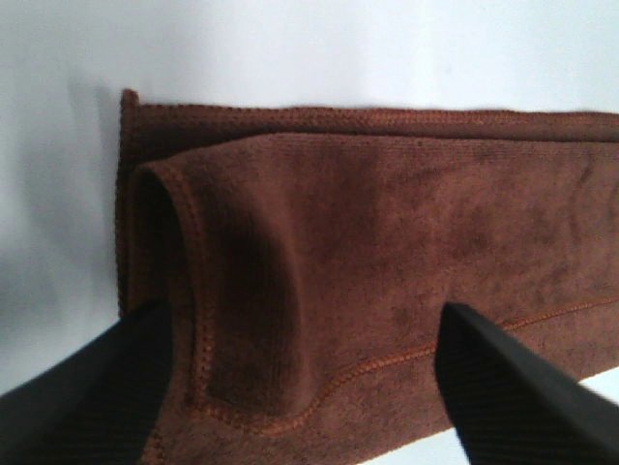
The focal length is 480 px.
fingertips → the towel at (x=387, y=243)	0.071 metres
